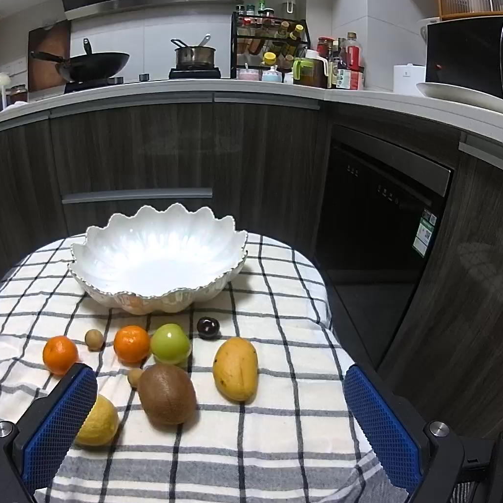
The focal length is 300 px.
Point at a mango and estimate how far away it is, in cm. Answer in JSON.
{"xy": [236, 369], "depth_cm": 30.7}
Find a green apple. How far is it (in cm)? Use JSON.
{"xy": [170, 343], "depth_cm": 33.0}
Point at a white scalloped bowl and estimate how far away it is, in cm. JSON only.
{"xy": [159, 262], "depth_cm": 52.8}
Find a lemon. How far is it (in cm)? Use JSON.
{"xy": [98, 421], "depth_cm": 23.3}
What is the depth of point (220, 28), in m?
1.10
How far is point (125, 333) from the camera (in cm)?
34.3
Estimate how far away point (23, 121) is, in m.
0.83
